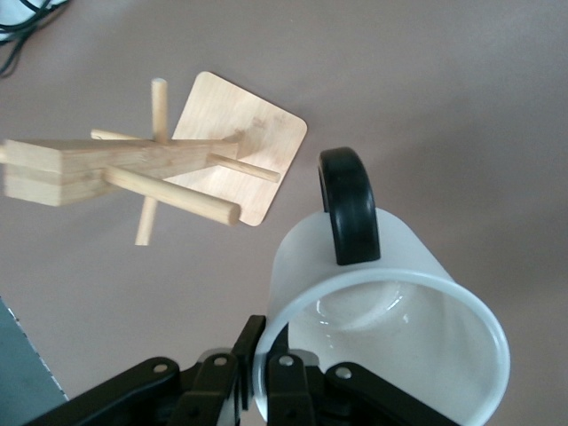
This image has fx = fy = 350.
Depth estimate for point <492, 219>, please. Tell me briefly. Answer: That's 46.0 cm.
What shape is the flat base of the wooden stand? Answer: Rectangle with rounded corners
Tell me how far into the scene point <206, 70> sits, measured from the camera. Tell me briefly. Answer: Roughly 45.2 cm from the viewpoint.
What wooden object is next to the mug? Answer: A wooden stand with pegs
What's the straight distance from the cup seen at <382, 329> over to point <142, 79>? Tell me briefly. Answer: The distance is about 44.2 cm.
Depth reading at the cup seen at <382, 329>? Tell me briefly. Answer: It's 19.8 cm away.
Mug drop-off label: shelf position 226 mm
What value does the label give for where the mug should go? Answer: 226 mm
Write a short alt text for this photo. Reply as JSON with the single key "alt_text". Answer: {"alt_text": "A black gripper at a white mug with a black handle, near a wooden stand with pegs on a grey surface"}
